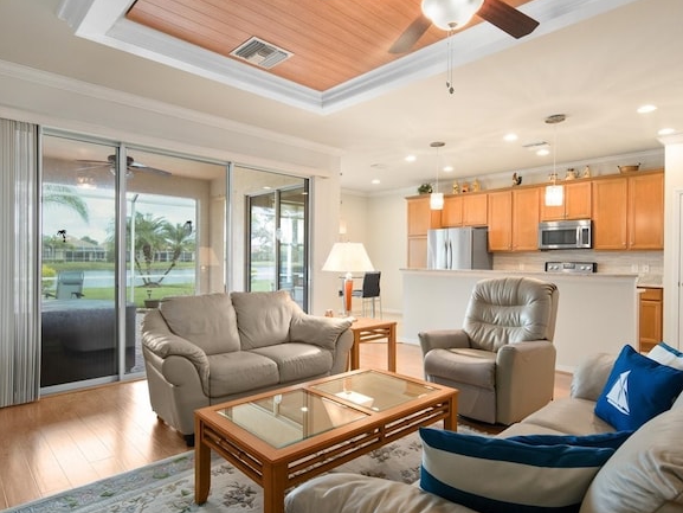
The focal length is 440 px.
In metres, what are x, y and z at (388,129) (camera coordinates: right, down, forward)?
(0.52, -1.38, 4.75)

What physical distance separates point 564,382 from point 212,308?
321cm

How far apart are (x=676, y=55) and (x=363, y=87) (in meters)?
2.24

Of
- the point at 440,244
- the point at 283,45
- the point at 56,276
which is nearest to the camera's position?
the point at 283,45

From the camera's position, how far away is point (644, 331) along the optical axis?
5257 millimetres

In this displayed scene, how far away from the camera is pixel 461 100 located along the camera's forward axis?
3.83 meters

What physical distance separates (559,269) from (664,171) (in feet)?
6.21

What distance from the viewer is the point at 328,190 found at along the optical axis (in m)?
5.56

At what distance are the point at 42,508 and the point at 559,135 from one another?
5482 mm

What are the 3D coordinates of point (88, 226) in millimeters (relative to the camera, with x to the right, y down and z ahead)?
(-2208, -257, 3855)

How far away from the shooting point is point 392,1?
8.40 ft

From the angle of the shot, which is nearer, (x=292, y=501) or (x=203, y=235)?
(x=292, y=501)

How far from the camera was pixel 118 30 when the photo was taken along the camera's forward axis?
113 inches

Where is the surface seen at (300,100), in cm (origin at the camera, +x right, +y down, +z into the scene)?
(-38, -143, 402)

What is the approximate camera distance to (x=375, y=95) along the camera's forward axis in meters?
3.72

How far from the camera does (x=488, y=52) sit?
9.67 feet

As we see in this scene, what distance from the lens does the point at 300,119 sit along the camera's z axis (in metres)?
4.42

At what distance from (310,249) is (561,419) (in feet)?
12.8

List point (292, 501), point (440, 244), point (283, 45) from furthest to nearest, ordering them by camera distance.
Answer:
1. point (440, 244)
2. point (283, 45)
3. point (292, 501)

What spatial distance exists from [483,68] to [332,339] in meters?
2.36

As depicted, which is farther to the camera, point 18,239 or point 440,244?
point 440,244

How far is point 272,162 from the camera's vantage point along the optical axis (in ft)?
16.3
